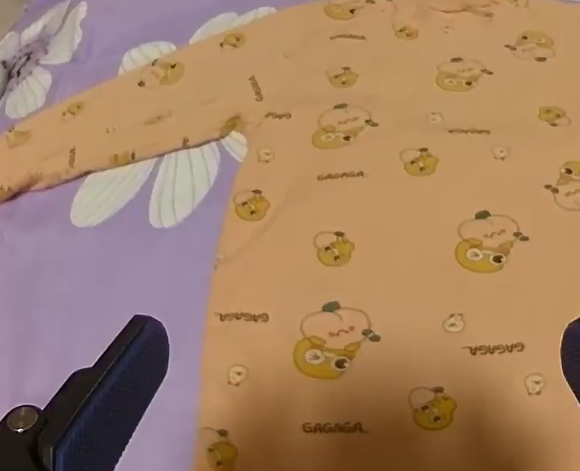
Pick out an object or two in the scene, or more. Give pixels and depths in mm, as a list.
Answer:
- orange long-sleeved shirt [445, 212]: 287 mm
- purple bedsheet [66, 286]: 321 mm

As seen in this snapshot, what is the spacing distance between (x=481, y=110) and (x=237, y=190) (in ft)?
0.63

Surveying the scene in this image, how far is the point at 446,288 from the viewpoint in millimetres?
263

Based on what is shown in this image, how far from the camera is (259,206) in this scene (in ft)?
1.04

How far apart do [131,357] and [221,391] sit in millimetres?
172

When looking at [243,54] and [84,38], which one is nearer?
[243,54]

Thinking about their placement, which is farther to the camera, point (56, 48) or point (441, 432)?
point (56, 48)

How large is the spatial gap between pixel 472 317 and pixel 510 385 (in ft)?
0.15

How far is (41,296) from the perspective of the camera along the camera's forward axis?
32.1 centimetres

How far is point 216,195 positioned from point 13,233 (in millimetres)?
194

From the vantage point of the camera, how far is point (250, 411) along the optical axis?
0.817 feet

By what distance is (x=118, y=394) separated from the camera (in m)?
0.09

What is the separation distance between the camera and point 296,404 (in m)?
0.25

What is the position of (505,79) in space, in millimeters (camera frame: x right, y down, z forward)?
(175, -128, 339)

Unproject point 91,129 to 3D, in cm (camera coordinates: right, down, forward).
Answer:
(-18.4, -9.1, 39.4)

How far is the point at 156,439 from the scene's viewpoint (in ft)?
0.83

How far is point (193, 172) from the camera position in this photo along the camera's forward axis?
35.2cm

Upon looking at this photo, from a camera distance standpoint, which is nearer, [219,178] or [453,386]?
[453,386]
